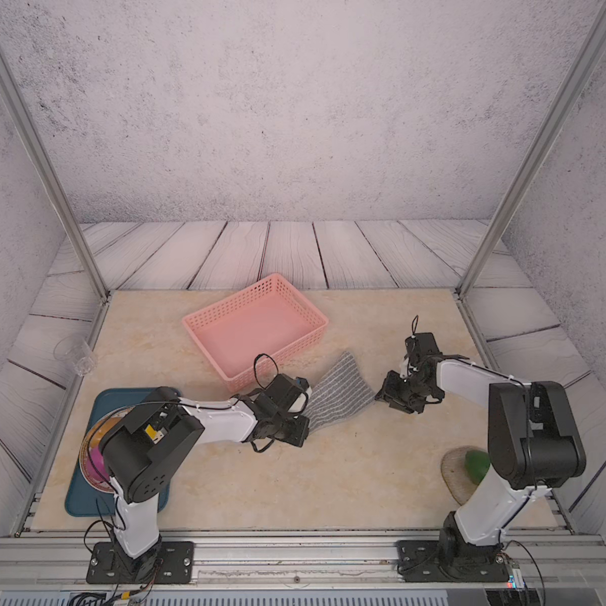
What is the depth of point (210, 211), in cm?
105.8
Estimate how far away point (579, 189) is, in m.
0.817
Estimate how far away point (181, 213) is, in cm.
106.9
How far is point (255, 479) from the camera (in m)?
0.855
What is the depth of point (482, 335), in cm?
117.8
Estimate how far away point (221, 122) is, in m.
0.883
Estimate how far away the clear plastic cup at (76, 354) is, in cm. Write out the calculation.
True span ≈ 11.9 cm
Endpoints: (58, 340), (95, 368)
Span in pixels = √((95 − 58)² + (368 − 340)²) = 46 px
Focal length ≈ 380 px
Depth = focal length × true span / span in pixels = 380 × 11.9 / 46 = 98.3 cm
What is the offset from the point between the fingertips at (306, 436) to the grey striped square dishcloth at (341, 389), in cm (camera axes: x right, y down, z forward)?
8.7, -11.0, 1.6
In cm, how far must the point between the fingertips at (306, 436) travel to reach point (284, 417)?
14.4
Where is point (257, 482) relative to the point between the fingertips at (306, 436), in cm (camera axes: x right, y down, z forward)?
-11.8, 8.2, -6.5
